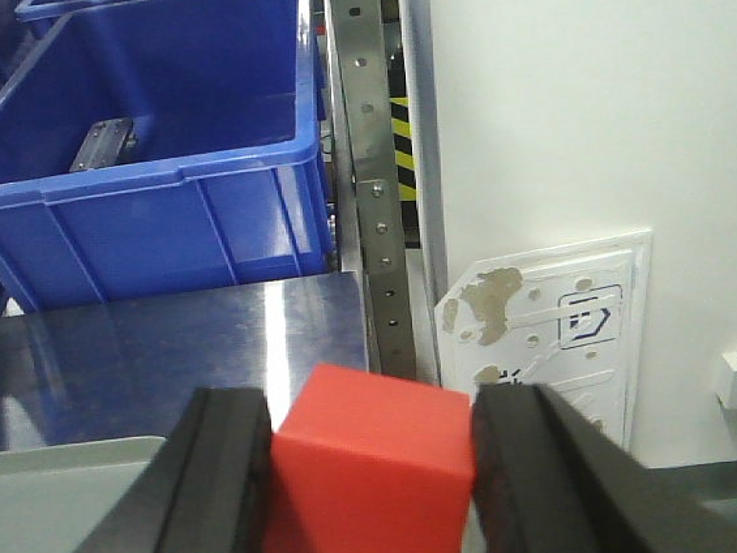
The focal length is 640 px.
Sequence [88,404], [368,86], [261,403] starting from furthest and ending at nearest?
[368,86] → [88,404] → [261,403]

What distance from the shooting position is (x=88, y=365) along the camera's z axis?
1.939ft

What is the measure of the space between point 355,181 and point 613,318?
1.564 feet

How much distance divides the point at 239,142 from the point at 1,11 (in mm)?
575

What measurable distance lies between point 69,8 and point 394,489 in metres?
1.025

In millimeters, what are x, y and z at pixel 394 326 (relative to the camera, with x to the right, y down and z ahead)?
(36, 66, 869)

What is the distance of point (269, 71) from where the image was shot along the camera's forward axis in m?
0.984

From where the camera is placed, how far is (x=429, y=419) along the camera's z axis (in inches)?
4.34

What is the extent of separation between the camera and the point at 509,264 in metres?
0.907

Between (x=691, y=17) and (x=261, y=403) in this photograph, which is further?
(x=691, y=17)

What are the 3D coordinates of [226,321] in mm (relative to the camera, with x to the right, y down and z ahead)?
(-133, 42, 613)

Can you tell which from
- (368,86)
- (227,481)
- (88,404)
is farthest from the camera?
(368,86)

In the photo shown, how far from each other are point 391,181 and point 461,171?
0.143 meters

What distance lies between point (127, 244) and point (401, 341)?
39.2cm

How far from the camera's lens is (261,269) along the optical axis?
0.669m

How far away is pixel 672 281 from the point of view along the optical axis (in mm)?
962

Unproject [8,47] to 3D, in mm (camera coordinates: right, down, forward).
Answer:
(-632, -403, 1138)

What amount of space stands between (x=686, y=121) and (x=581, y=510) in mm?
861

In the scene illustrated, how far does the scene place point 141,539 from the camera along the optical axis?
7.5 centimetres

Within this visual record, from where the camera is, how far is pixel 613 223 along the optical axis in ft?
2.981

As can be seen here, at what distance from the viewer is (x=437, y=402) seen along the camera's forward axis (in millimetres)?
117

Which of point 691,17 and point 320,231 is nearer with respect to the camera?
point 320,231

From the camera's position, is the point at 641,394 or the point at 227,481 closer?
the point at 227,481
